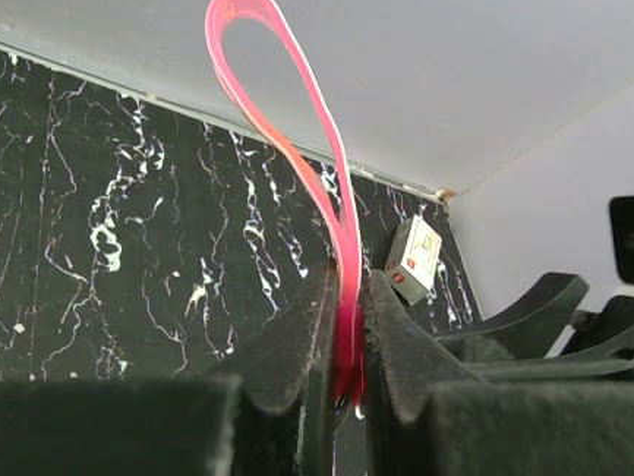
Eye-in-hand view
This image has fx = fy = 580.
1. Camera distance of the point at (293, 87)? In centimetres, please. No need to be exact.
around 67cm
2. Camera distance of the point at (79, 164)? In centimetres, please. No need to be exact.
around 51cm
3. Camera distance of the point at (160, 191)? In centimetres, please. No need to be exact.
around 55cm
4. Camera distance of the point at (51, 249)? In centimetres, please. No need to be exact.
around 45cm
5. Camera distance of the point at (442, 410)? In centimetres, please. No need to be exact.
around 3cm
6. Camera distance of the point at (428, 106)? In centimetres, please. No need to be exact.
around 75cm
